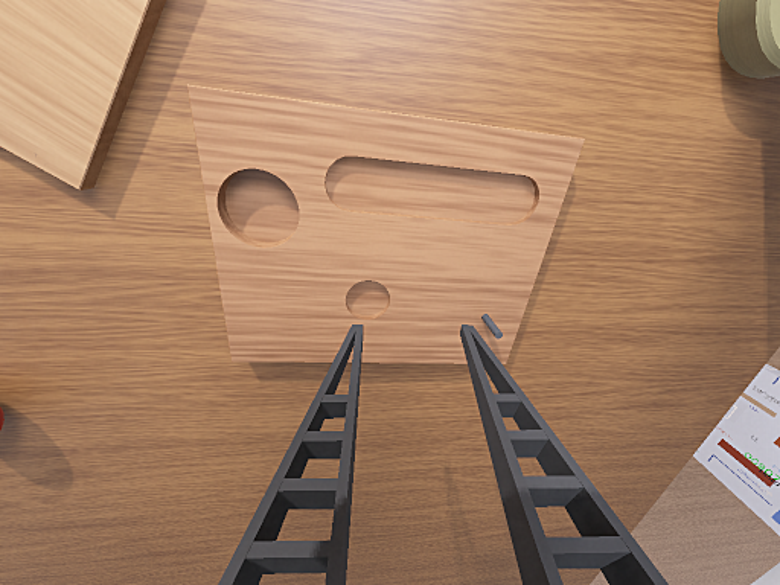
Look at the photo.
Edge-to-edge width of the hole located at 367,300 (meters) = 0.029
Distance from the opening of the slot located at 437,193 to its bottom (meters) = 0.005
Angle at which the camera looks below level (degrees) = 62
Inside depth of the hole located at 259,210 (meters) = 0.011
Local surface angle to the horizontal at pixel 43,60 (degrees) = 0
